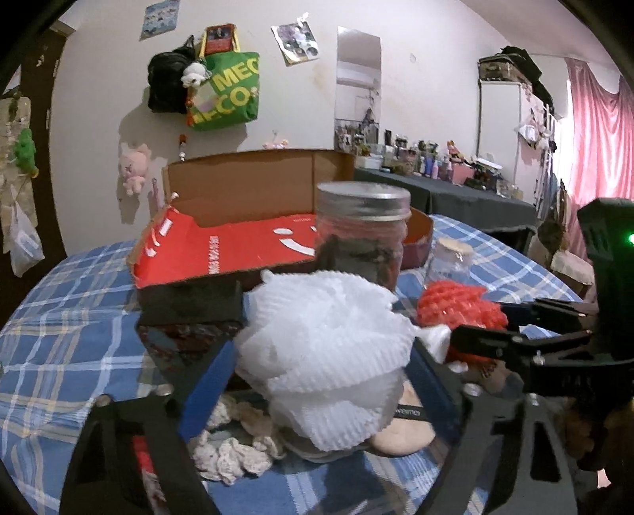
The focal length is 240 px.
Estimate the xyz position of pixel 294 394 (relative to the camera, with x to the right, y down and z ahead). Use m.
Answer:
(-0.009, 0.047, 0.088)

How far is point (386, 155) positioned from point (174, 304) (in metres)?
1.380

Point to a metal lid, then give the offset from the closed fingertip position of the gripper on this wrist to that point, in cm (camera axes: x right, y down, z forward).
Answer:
(364,206), offset (2.4, -6.9, -1.4)

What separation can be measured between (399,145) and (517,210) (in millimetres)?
815

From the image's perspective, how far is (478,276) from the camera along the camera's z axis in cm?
30.6

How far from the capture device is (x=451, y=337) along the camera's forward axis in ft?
0.464

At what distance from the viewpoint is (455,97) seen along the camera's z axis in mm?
1257

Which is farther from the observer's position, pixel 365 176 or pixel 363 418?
pixel 365 176

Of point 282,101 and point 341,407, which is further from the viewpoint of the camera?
point 282,101

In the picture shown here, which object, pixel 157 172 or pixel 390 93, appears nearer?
pixel 157 172

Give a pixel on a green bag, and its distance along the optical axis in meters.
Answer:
(225, 94), 0.767 meters

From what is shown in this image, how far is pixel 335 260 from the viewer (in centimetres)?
13.9

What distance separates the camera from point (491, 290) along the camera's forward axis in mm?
268

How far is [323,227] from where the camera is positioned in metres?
0.139

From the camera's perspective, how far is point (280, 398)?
0.300ft

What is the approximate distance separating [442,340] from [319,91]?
4.535 feet

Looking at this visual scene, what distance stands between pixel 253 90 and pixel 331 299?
1117 mm

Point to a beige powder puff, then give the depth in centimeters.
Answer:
(403, 432), 11.6 centimeters

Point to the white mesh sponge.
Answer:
(325, 349)

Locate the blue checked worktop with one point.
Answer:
[59, 356]

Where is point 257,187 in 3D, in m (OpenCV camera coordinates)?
(-0.115, -0.166, 0.433)

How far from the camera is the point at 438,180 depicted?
1.207 m
